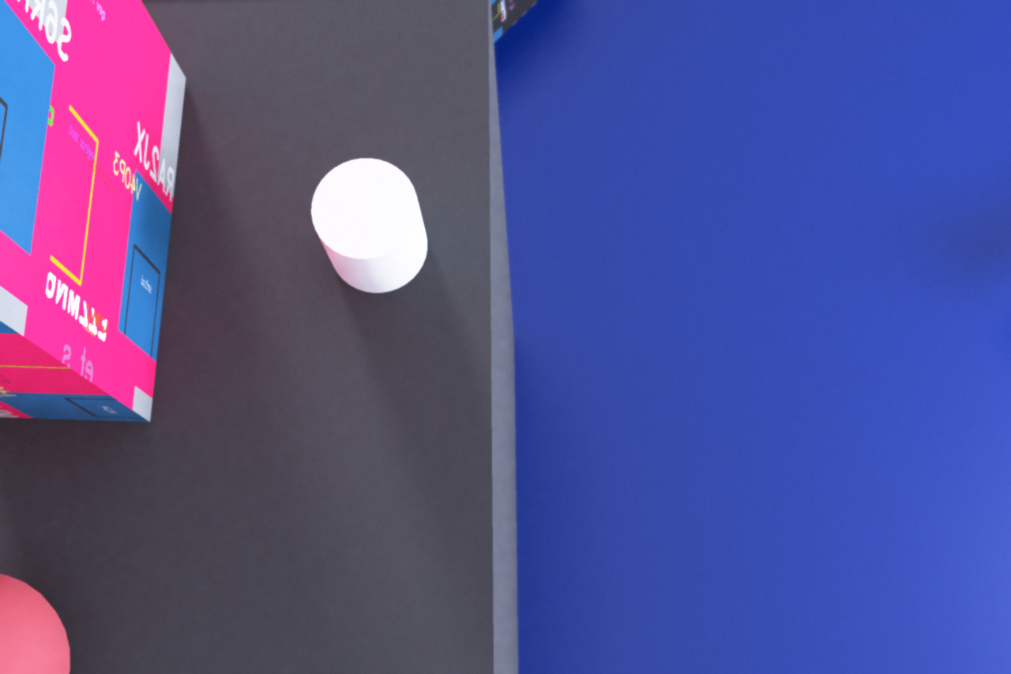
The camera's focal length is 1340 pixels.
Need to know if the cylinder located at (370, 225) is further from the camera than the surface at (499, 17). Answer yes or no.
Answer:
no
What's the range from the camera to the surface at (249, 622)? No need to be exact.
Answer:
around 0.30 meters
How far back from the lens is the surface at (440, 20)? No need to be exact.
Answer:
around 0.34 meters
